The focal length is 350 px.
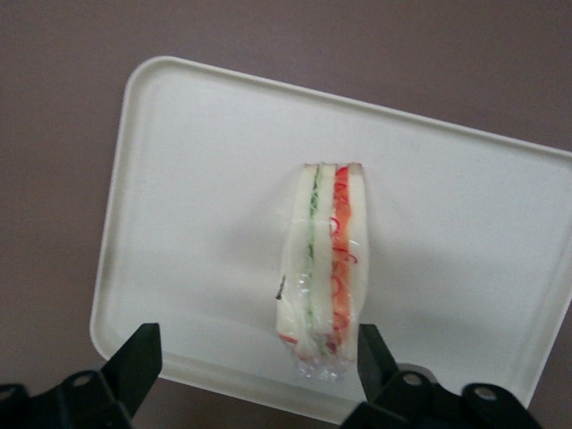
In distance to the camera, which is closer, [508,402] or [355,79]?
[508,402]

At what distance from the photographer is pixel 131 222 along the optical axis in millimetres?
295

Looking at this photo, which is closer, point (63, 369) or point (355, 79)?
point (355, 79)

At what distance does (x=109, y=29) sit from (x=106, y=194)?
13.2 cm

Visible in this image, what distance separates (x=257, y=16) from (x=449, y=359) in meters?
0.320

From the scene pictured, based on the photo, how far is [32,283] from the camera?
12.29 inches

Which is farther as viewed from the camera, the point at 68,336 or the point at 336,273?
the point at 68,336

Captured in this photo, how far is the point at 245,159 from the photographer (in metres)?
0.280

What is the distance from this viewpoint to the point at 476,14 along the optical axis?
25.4 centimetres

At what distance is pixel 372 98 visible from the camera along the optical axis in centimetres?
26.7

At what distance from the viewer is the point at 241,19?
0.873 ft

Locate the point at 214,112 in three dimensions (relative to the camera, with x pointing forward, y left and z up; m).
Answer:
(0.276, 0.059, 0.086)

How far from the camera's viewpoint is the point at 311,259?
0.221m

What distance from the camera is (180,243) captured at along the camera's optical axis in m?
0.295

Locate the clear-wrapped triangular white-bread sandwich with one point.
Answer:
(323,273)

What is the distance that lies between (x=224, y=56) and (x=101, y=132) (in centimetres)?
12.0

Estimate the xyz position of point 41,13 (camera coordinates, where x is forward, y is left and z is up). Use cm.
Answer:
(27.6, 19.7, 16.4)

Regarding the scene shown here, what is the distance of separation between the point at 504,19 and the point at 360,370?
26.9 centimetres
